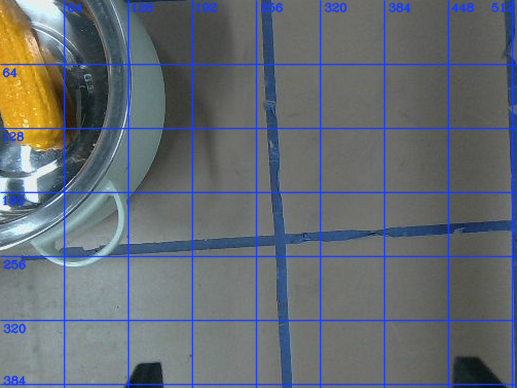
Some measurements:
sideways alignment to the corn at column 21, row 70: 20.5 cm left
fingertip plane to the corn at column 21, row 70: 22.2 cm
